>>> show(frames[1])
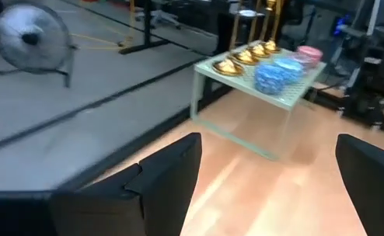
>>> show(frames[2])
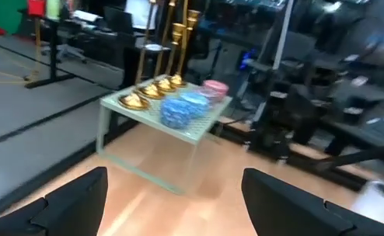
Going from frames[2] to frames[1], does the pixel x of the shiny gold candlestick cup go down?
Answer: no
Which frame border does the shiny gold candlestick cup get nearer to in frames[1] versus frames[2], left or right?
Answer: right
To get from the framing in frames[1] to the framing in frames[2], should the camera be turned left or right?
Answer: right
